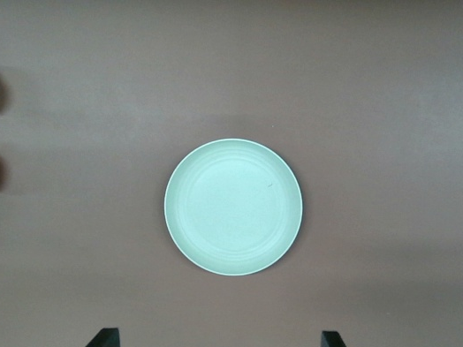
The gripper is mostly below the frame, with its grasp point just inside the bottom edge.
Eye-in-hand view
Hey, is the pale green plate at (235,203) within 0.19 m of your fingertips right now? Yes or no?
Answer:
No.
